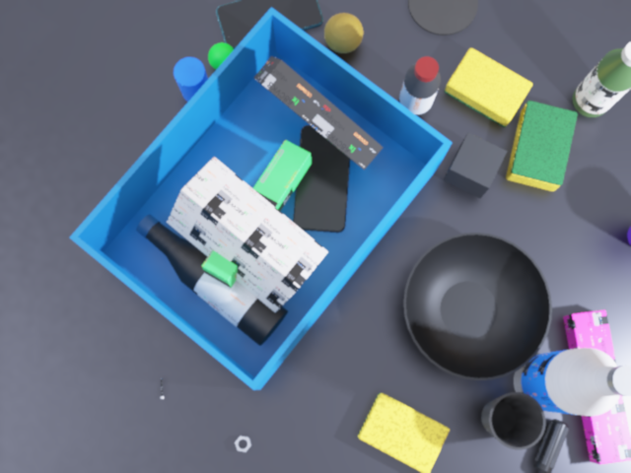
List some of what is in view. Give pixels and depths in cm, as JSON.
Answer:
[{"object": "phone", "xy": [321, 185], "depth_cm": 110.7}, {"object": "sponge", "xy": [403, 433], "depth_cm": 102.9}]

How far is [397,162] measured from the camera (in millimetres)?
1122

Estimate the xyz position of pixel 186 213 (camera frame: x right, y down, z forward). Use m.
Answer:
(-0.160, -0.029, 0.975)

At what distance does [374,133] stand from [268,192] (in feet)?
0.657

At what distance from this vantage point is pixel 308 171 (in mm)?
1111

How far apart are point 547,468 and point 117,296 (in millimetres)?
622

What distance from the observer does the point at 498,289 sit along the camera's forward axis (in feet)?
3.558

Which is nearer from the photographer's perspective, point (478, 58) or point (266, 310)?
point (266, 310)

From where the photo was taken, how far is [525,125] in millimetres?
1096

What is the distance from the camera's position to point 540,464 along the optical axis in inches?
40.34

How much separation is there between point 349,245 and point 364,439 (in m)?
0.264

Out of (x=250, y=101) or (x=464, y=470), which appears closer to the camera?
(x=464, y=470)

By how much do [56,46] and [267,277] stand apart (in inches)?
19.67

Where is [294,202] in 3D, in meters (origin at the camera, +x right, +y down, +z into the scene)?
(-0.030, -0.048, 1.111)

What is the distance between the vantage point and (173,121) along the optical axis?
1.011 meters

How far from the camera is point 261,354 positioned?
107.1cm

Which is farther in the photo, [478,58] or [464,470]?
[478,58]

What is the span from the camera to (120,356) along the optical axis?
1073mm
